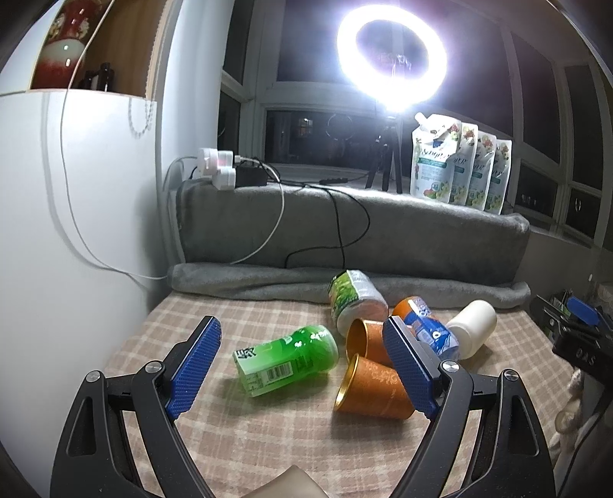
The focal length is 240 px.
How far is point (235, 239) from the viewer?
1.449ft

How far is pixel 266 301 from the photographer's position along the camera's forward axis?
0.42 metres

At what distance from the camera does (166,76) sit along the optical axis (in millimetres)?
320

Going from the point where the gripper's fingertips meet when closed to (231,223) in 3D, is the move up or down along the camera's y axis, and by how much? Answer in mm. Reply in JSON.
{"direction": "up", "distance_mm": 93}

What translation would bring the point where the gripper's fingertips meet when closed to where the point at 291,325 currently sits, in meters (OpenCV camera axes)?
(-0.017, 0.078, 0.238)

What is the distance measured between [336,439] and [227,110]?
1151mm

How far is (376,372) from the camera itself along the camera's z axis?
0.21m

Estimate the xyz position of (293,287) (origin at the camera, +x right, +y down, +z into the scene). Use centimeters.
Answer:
(-1.5, 5.8, 42.3)

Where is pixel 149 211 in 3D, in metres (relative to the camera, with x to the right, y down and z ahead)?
(-0.307, -0.088, 0.398)

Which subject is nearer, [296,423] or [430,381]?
[430,381]

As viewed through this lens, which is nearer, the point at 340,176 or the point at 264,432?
the point at 264,432

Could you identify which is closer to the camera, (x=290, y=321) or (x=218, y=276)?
(x=290, y=321)

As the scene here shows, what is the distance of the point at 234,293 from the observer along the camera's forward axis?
0.42 m

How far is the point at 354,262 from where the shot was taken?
17.38 inches

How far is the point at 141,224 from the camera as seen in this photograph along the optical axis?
0.38m

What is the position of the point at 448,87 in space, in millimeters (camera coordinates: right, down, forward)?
(792, -905, 846)

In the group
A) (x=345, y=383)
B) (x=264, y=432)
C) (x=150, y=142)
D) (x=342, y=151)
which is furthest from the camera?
(x=342, y=151)

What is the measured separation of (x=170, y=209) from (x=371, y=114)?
100.4 cm

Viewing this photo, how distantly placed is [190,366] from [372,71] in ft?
1.86

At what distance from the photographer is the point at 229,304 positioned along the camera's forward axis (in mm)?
404

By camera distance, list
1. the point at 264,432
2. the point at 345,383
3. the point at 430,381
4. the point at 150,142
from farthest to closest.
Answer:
1. the point at 150,142
2. the point at 345,383
3. the point at 264,432
4. the point at 430,381

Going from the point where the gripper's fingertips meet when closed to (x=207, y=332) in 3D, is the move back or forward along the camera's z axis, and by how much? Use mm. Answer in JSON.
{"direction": "back", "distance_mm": 32}

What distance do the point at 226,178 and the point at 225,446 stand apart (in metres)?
0.39

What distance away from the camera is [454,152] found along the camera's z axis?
16.97 inches

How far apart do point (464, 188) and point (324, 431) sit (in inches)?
23.49

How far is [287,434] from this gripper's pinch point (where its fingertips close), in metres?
0.17

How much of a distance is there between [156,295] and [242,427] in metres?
0.36
